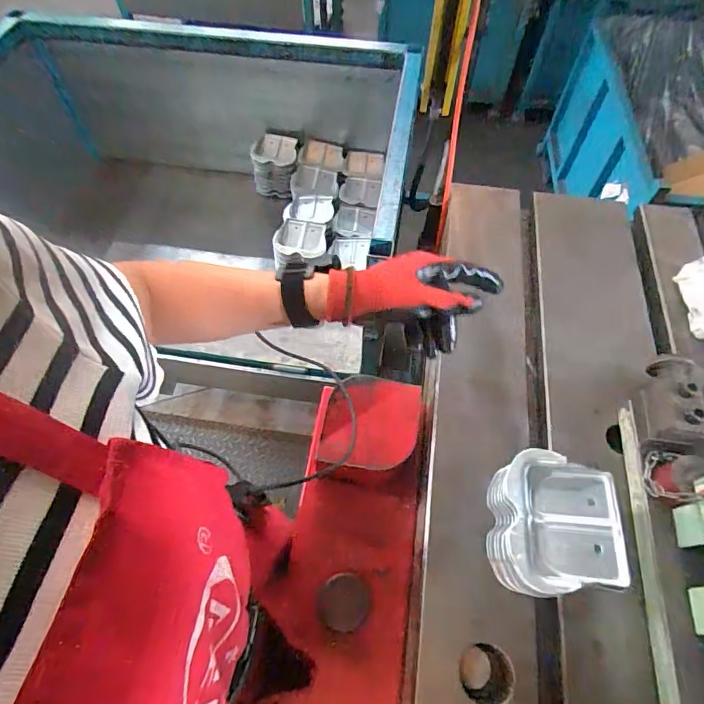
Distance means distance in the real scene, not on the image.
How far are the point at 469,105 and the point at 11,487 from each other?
2.84m

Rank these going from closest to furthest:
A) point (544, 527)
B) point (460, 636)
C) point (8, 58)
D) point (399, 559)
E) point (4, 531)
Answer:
point (4, 531)
point (544, 527)
point (460, 636)
point (399, 559)
point (8, 58)

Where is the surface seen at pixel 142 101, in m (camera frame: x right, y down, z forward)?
(-0.559, -0.669, 1.205)

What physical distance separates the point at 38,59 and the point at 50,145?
10.47 inches

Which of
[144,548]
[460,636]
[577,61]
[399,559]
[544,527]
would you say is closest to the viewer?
[144,548]

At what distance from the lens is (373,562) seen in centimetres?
56.9

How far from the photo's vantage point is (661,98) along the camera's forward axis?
175.2cm

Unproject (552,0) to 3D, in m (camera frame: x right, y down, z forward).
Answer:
(0.834, -1.463, 1.883)

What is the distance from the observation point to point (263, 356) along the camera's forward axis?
1043 mm

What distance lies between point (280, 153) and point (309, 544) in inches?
39.04

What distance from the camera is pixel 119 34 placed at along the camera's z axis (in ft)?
3.38

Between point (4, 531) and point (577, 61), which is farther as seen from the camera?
point (577, 61)

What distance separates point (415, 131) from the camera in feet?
2.73

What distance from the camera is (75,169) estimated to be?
141.5cm

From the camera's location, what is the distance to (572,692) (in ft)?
1.39

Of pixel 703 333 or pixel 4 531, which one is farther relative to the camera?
pixel 703 333

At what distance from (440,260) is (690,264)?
461 millimetres

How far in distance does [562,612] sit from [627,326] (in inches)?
14.87

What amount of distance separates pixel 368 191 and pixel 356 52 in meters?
0.30

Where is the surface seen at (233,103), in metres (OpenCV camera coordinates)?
(-0.306, -0.642, 1.166)

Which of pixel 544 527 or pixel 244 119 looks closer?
pixel 544 527

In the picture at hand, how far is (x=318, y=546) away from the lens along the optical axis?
1.917ft

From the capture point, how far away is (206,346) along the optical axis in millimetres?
1054
